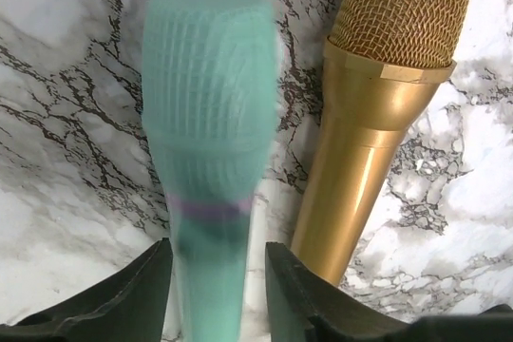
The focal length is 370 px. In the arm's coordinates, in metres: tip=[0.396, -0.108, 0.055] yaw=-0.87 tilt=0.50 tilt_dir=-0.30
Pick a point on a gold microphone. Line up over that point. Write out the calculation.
Gold microphone: pixel (389, 47)
Going straight down, the gripper lands at: (221, 250)
Offset right in the image: about 0.061 m
Offset up in the image: about 0.073 m
Image right, in the arm's axes = (cos(yaw), sin(yaw)) = (cos(-0.87), sin(-0.87)) = (0.645, -0.764)
Image up, in the arm's axes = (-sin(yaw), cos(yaw)) = (0.764, 0.645)
Move = offset right * image right + offset up * image up = 0.061 * (0.645, -0.764) + 0.073 * (0.764, 0.645) = (0.095, 0.000) m
Target = tip + move = (0.396, -0.108) + (0.095, 0.000) = (0.491, -0.108) m
Distance to move = sqrt(0.095^2 + 0.000^2) = 0.095 m
Lined up before the move (within 0.02 m)? 0.095 >= 0.02, so no
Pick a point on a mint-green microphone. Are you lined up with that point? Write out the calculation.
Mint-green microphone: pixel (210, 38)
Going straight down, the gripper lands at: (221, 250)
Offset right in the image: about -0.002 m
Offset up in the image: about 0.080 m
Image right, in the arm's axes = (cos(yaw), sin(yaw)) = (cos(-0.87), sin(-0.87)) = (0.645, -0.764)
Image up, in the arm's axes = (-sin(yaw), cos(yaw)) = (0.764, 0.645)
Move = offset right * image right + offset up * image up = -0.002 * (0.645, -0.764) + 0.080 * (0.764, 0.645) = (0.060, 0.053) m
Target = tip + move = (0.396, -0.108) + (0.060, 0.053) = (0.456, -0.055) m
Distance to move = sqrt(0.060^2 + 0.053^2) = 0.080 m
Lined up (within 0.02 m)? 0.080 >= 0.02, so no
